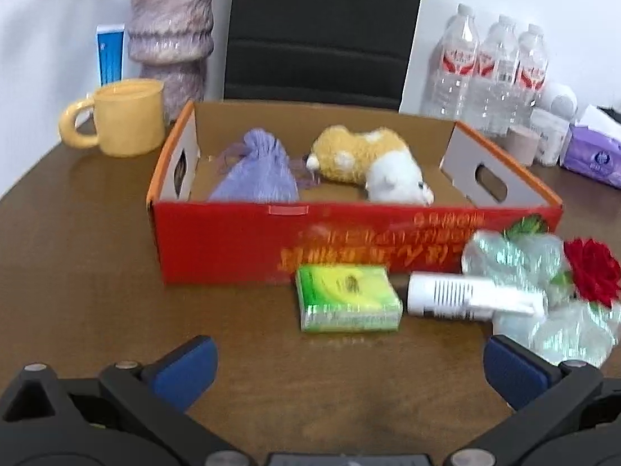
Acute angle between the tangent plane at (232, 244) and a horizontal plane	86°
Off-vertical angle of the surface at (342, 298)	88°
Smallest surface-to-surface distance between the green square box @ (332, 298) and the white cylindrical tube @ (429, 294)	0.4 inches
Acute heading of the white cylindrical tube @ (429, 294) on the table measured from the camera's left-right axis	17°
